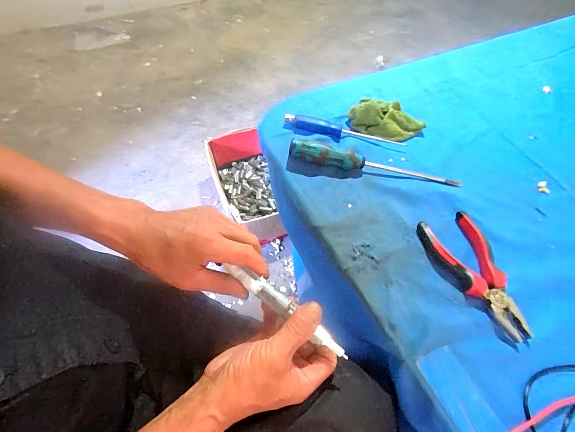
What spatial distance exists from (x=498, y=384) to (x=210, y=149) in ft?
3.454

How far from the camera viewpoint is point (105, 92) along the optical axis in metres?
1.489

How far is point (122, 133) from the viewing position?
1.354 m

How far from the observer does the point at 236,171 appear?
1.205 m

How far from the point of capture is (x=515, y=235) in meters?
0.394

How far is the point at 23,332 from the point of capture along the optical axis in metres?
0.252

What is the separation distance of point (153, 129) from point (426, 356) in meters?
1.342

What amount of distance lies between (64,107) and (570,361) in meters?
1.834

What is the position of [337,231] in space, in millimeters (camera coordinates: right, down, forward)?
(64, 20, 387)

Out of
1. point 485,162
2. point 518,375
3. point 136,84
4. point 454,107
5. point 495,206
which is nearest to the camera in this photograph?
point 518,375

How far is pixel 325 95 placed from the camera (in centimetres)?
54.1

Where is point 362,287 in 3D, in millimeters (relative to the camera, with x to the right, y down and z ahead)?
(87, 83, 351)

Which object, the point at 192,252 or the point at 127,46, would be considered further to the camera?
the point at 127,46

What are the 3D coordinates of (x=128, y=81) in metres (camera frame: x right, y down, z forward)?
(-0.771, -0.651, 1.531)

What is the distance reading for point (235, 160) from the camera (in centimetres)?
119.6

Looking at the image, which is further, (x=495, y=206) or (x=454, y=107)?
(x=454, y=107)

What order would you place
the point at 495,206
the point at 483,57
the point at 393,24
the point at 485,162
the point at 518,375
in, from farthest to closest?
the point at 393,24 > the point at 483,57 > the point at 485,162 > the point at 495,206 > the point at 518,375

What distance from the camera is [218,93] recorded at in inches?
59.64

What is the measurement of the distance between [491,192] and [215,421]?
444mm

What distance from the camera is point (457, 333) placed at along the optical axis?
32.5cm

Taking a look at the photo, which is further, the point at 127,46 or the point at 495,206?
the point at 127,46

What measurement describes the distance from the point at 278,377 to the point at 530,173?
0.464 metres

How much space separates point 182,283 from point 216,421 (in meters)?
0.125
